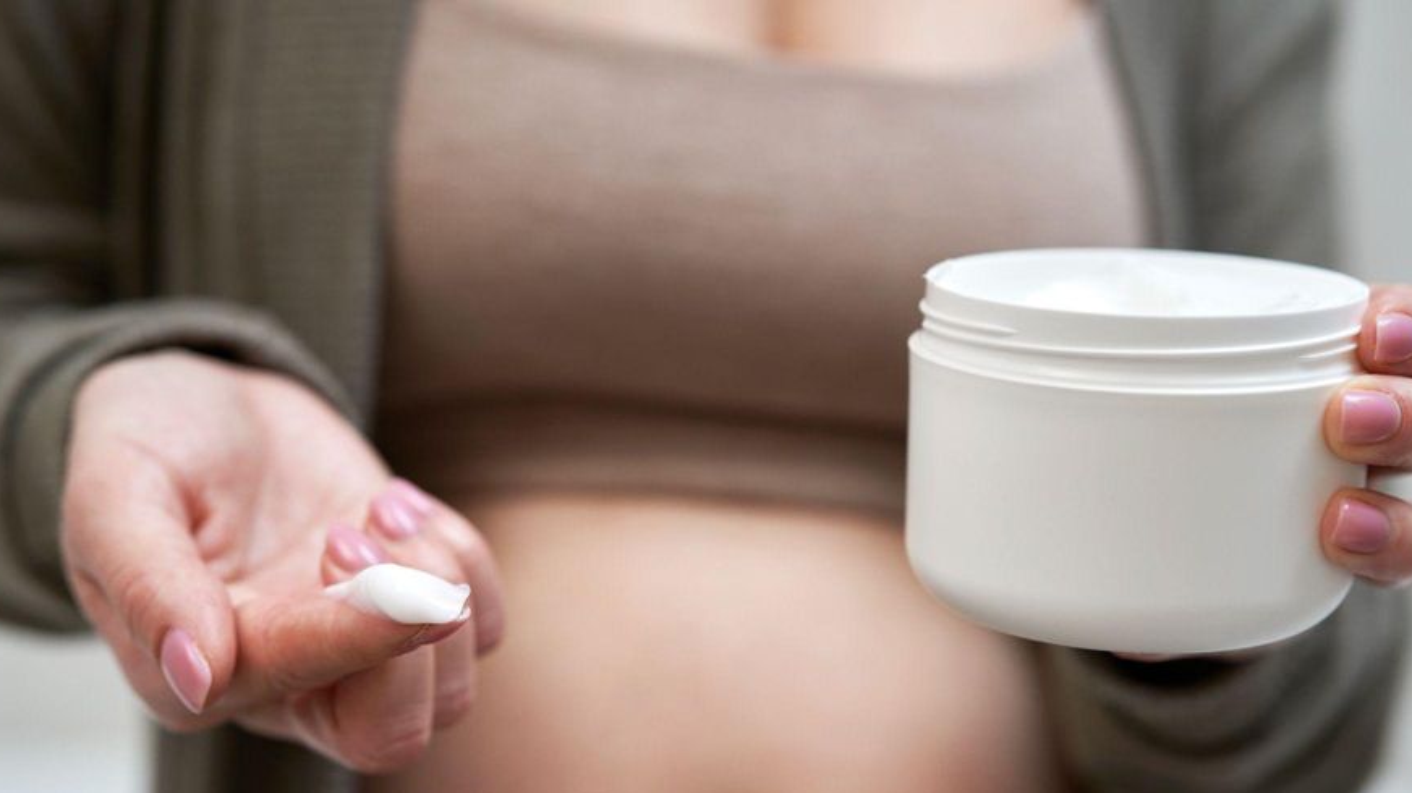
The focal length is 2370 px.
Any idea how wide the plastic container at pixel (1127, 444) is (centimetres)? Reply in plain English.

Measured across, the plastic container at pixel (1127, 444) comes to 10.0 centimetres.

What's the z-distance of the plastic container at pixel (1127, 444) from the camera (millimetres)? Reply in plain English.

The plastic container at pixel (1127, 444) sits 511 millimetres from the camera.

